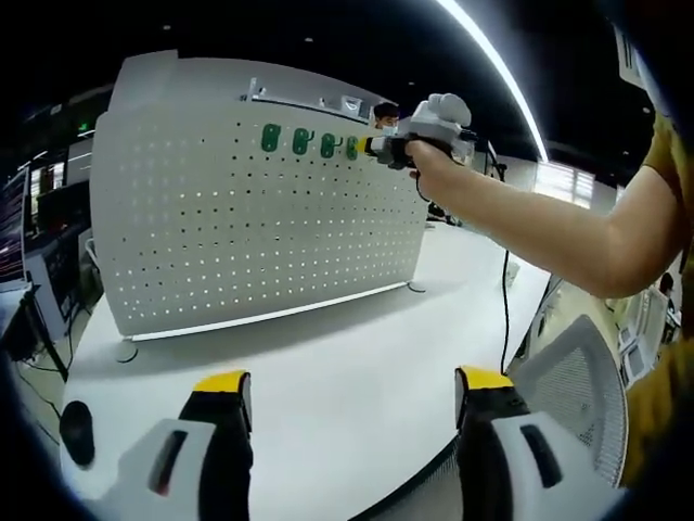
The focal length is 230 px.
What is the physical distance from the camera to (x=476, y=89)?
226.0 cm

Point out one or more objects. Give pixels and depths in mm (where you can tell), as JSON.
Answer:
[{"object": "hanging cable", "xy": [506, 315]}, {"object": "white perforated mounting plate", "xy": [260, 228], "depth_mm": 339}, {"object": "white table", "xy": [325, 380], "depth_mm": 291}]

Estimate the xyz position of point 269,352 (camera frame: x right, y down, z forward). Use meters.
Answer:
(-0.128, 0.135, 0.324)

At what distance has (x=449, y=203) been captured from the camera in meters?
0.239

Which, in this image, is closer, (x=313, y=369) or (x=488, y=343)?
(x=313, y=369)

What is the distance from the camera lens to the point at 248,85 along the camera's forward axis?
193.2 centimetres

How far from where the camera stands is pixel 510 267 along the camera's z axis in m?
0.717

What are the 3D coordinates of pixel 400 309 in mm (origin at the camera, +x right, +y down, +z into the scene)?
(111, 100, 500)

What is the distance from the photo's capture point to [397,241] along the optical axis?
544 millimetres

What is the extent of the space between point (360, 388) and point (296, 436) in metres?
0.116

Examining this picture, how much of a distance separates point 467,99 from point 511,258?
3158 mm

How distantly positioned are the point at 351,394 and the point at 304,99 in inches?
128.83

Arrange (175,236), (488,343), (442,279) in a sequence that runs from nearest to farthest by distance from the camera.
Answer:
1. (175,236)
2. (488,343)
3. (442,279)

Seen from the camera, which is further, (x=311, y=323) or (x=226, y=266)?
(x=311, y=323)

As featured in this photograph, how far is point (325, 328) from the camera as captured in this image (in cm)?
40.6

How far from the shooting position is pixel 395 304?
1.710ft

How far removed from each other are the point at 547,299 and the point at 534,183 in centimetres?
531.2

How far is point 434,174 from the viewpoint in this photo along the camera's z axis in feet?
0.792
